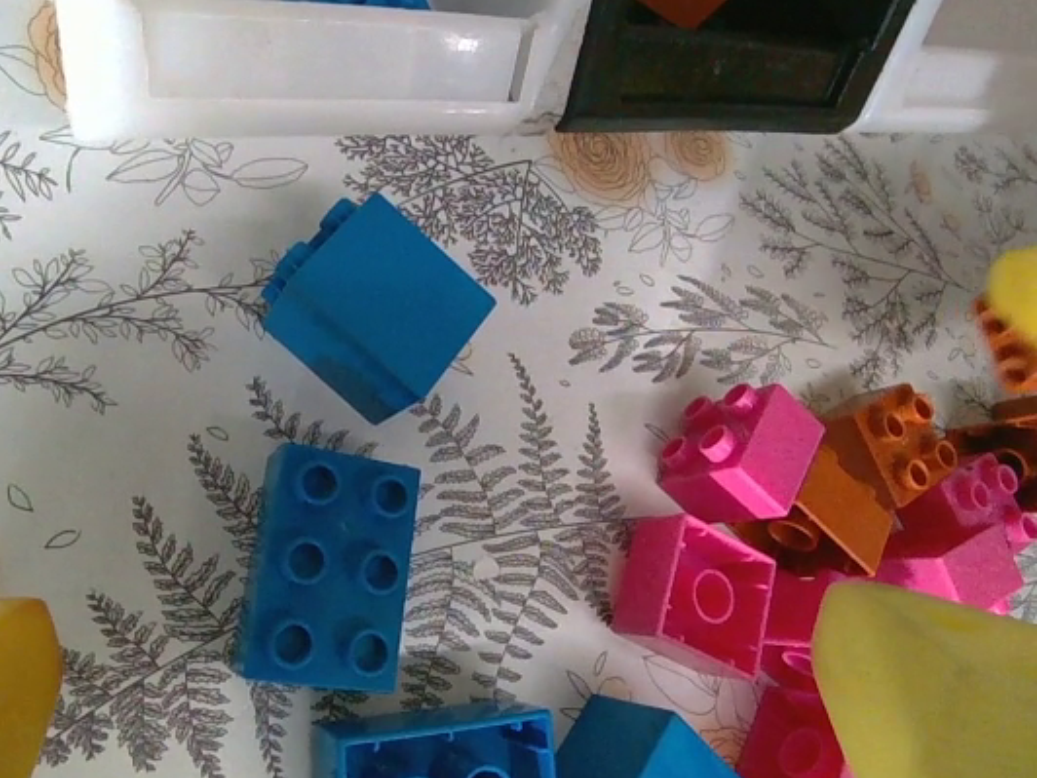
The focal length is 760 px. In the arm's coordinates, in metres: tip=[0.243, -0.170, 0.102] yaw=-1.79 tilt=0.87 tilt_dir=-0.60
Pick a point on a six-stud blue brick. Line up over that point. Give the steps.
Six-stud blue brick: pixel (332, 568)
Going straight down, the gripper lands at: (299, 627)
Gap right in the picture ~ 0.007 m
Gap up in the picture ~ 0.012 m
Picture right, in the arm's axes = (cos(yaw), sin(yaw)) = (cos(-1.79), sin(-1.79)) = (-0.217, -0.976)
Picture up, in the arm's axes = (-sin(yaw), cos(yaw)) = (0.976, -0.217)
Move = gap right * picture right + gap up * picture up = 0.007 * (-0.217, -0.976) + 0.012 * (0.976, -0.217) = (0.010, -0.009) m
Goal = tip + move = (0.243, -0.170) + (0.010, -0.009) = (0.253, -0.179) m
Length of the move = sqrt(0.010**2 + (-0.009)**2) = 0.013 m
Lined up already (within 0.02 m)? 0.013 < 0.02, so yes
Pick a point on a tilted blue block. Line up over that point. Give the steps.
Tilted blue block: pixel (375, 307)
Going straight down, the gripper lands at: (299, 627)
Gap right in the picture ~ 0.011 m
Gap up in the picture ~ 0.066 m
Picture right, in the arm's axes = (cos(yaw), sin(yaw)) = (cos(-1.79), sin(-1.79)) = (-0.217, -0.976)
Picture up, in the arm's axes = (-sin(yaw), cos(yaw)) = (0.976, -0.217)
Move = gap right * picture right + gap up * picture up = 0.011 * (-0.217, -0.976) + 0.066 * (0.976, -0.217) = (0.062, -0.025) m
Goal = tip + move = (0.243, -0.170) + (0.062, -0.025) = (0.305, -0.195) m
Length of the move = sqrt(0.062**2 + (-0.025)**2) = 0.067 m
Lined up already (within 0.02 m)? 0.067 >= 0.02, so no
